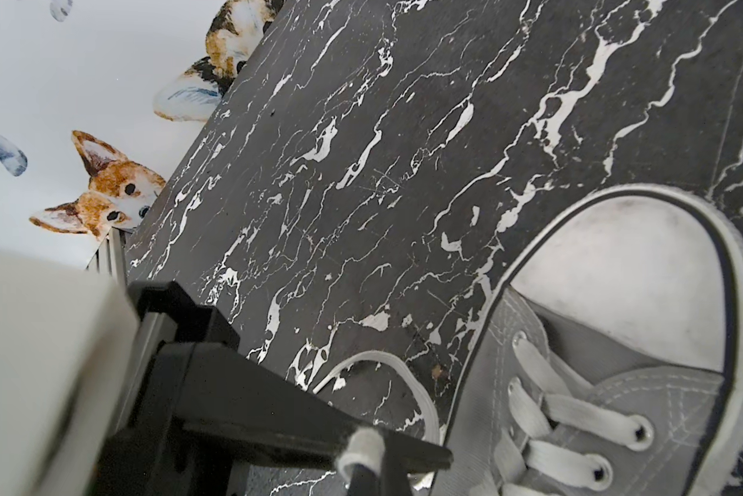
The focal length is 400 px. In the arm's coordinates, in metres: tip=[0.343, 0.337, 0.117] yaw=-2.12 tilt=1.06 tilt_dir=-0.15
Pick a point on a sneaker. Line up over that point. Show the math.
Sneaker: at (607, 392)
Going straight down, the gripper lands at: (485, 472)
Gap right in the image ≈ 0.042 m
Gap up in the image ≈ 0.021 m
Image right, in the arm's axes = (cos(yaw), sin(yaw)) = (cos(-2.12), sin(-2.12)) = (-0.522, -0.853)
Image up, in the arm's axes = (-sin(yaw), cos(yaw)) = (0.853, -0.522)
Move = gap right × image right + gap up × image up = 0.042 × (-0.522, -0.853) + 0.021 × (0.853, -0.522) = (-0.004, -0.047) m
Goal = tip + move = (0.343, 0.337) + (-0.004, -0.047) = (0.339, 0.290) m
Length of the move = √((-0.004)² + (-0.047)²) = 0.047 m
Lined up already (within 0.02 m)? 0.047 ≥ 0.02, so no
